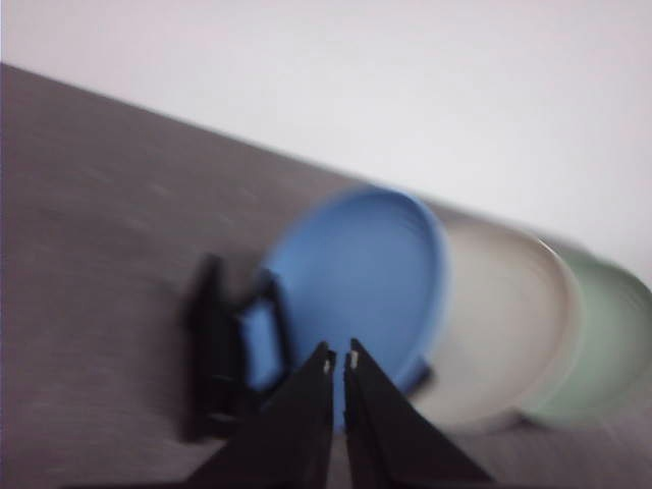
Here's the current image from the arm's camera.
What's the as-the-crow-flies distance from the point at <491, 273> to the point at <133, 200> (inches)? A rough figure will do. 15 inches.
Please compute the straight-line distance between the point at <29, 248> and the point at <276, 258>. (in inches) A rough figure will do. 8 inches.
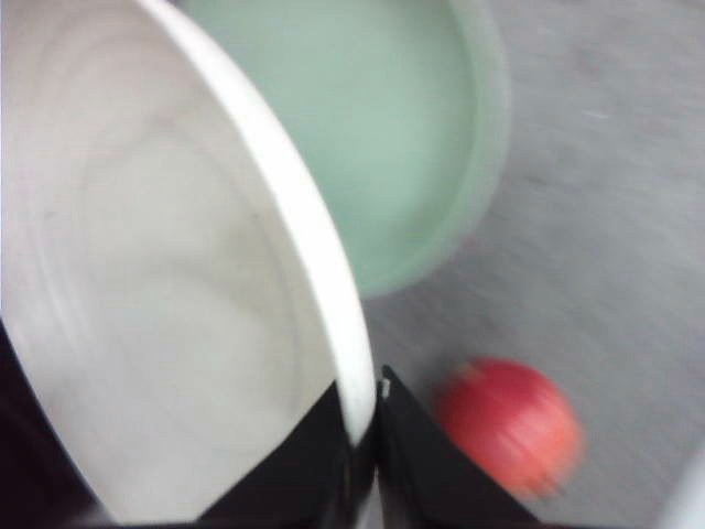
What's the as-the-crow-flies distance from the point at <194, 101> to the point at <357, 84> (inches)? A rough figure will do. 6 inches.
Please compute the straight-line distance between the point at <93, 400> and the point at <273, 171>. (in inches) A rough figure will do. 7 inches.
